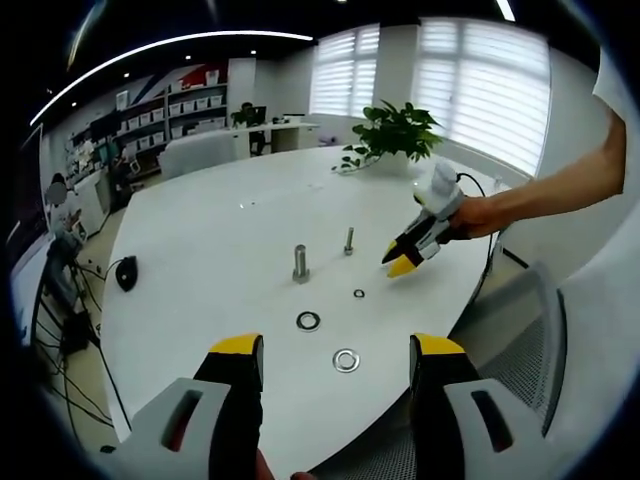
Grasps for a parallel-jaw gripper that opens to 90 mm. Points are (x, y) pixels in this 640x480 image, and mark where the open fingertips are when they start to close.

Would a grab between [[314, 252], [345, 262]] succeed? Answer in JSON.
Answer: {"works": false, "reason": "misses"}

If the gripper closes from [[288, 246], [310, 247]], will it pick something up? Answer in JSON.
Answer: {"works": false, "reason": "misses"}

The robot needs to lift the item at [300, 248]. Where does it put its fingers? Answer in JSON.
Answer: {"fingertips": [[288, 262], [311, 263]]}

